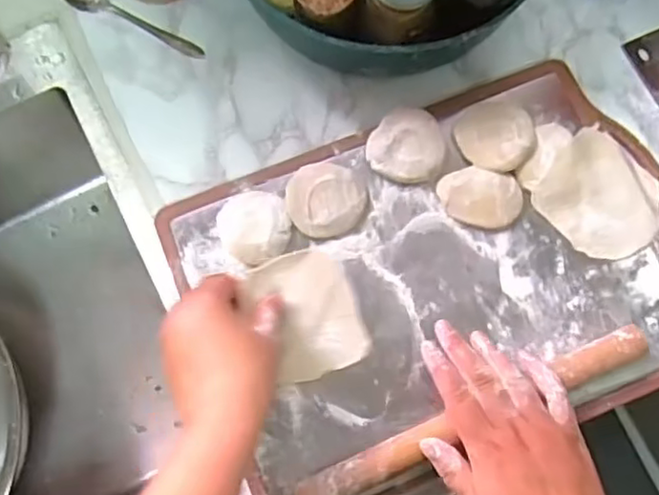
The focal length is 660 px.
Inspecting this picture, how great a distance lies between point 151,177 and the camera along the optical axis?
1.862ft

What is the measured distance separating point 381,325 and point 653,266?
0.755ft

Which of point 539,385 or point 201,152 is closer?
point 539,385

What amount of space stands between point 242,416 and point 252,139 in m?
0.27

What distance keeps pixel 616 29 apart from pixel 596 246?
0.702ft

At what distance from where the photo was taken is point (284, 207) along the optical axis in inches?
21.12

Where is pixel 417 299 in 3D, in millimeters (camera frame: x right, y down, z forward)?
(71, 42, 529)

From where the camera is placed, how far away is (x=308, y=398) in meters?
0.51

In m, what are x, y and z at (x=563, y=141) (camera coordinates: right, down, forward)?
(0.195, -0.088, 0.548)

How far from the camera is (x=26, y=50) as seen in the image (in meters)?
0.59

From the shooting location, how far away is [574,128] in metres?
0.56

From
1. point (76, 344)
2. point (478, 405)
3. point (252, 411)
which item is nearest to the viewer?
point (252, 411)

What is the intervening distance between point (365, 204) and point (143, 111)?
0.21 m

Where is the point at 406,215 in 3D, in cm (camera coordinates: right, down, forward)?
(6.4, -2.7, 54.6)

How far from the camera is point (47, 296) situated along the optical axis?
0.75 meters

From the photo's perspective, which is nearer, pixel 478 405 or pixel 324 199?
pixel 478 405

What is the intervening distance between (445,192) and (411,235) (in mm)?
45

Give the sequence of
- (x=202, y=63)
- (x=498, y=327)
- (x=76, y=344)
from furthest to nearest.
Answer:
(x=76, y=344) → (x=202, y=63) → (x=498, y=327)

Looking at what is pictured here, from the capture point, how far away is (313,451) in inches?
19.80

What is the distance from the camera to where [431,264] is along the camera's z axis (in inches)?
21.14

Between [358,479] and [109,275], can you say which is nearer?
[358,479]

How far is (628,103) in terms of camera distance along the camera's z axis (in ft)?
1.92

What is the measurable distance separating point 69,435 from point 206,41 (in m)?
0.46
